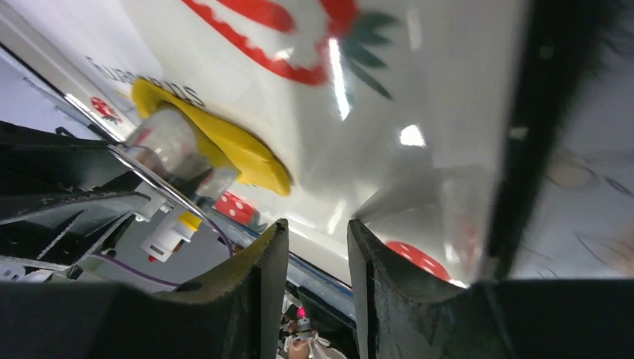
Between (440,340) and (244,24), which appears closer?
(440,340)

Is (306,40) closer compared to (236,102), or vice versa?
(306,40)

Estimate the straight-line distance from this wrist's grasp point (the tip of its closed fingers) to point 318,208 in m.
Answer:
0.02

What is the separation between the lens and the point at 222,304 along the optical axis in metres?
0.05

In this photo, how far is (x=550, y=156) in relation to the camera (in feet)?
0.20

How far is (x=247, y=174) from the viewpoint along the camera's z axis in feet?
0.55

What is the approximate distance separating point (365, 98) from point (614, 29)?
44mm

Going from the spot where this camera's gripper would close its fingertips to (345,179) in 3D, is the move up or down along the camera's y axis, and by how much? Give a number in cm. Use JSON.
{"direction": "up", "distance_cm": 2.0}

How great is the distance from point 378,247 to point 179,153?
10.2 centimetres

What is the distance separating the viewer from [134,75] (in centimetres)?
16.5

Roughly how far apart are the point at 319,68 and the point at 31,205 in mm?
206

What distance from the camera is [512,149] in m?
0.06

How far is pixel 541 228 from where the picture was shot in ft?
0.26

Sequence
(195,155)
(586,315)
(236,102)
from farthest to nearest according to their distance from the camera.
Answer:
1. (195,155)
2. (236,102)
3. (586,315)

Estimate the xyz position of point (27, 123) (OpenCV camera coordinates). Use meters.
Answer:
(-0.582, -0.118, 0.635)

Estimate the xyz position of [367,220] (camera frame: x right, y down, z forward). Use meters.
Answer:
(0.021, 0.016, 0.142)

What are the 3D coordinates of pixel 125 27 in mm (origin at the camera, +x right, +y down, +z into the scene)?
(-74, -60, 122)

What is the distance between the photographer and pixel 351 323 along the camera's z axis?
72.9cm

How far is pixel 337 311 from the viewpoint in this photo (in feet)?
2.34

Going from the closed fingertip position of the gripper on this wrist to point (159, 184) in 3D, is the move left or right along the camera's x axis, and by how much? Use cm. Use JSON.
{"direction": "left", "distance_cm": 7.3}

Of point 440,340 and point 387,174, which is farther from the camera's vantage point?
point 387,174

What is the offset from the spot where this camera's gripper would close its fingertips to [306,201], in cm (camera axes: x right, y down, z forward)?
(-0.7, -0.9, 2.2)

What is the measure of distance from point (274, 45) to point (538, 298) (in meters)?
0.07

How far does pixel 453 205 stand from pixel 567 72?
0.05 metres

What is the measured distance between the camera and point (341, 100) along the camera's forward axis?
0.08 metres

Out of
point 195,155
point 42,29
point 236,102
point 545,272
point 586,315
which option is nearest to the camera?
point 586,315

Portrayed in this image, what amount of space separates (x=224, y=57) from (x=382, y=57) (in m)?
0.06
